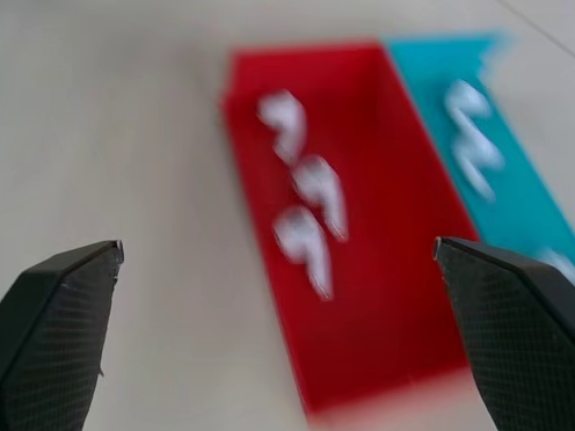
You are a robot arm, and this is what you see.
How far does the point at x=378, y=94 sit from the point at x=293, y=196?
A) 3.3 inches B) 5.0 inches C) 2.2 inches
A
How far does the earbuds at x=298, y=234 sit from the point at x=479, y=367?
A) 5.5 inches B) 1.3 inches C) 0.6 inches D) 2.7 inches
A
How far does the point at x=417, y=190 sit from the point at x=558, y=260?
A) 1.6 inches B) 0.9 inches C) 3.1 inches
C
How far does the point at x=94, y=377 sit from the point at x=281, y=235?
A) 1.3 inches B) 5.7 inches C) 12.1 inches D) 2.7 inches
B
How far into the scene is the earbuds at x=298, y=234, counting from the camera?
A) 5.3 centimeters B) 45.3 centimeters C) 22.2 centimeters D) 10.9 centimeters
C
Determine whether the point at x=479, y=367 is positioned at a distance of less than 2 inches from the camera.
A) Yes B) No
B
